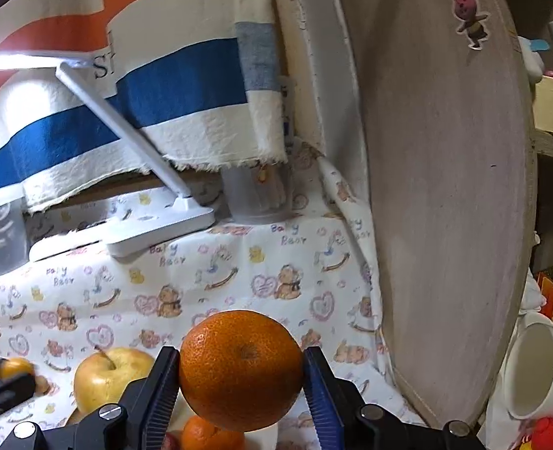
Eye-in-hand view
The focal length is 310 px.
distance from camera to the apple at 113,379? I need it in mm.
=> 187
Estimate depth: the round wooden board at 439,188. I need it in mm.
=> 220
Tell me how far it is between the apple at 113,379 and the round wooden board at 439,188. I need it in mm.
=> 299
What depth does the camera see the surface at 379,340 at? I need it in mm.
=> 297
